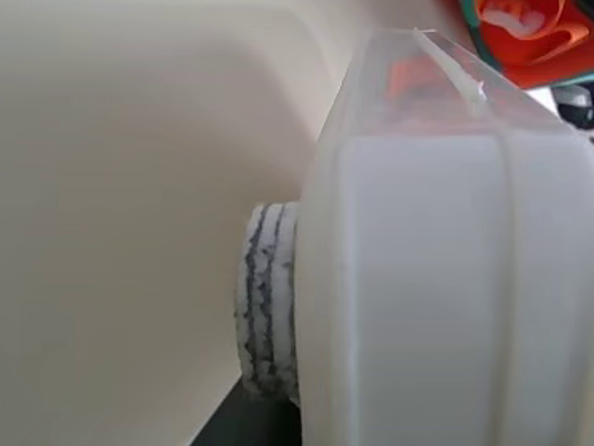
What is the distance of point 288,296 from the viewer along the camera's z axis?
64mm

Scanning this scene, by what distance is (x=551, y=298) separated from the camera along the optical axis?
5.3 cm

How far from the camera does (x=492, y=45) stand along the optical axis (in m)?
0.455

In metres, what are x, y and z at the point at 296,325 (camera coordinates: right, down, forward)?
(0.000, 0.010, 0.060)

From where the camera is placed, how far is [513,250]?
0.178 feet

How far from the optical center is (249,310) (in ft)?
0.215

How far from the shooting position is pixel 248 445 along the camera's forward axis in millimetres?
66

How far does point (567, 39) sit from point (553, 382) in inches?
16.81

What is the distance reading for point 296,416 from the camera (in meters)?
0.070

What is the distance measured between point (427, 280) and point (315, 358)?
0.013m

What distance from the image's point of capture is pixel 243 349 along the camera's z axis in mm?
67

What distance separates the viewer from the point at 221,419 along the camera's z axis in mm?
72

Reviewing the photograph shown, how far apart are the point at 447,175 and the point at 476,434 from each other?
0.077 ft

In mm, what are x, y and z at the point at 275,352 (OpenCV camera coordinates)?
(-2, 13, 65)

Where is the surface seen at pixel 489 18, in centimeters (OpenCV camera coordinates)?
(13.1, -13.9, 43.2)
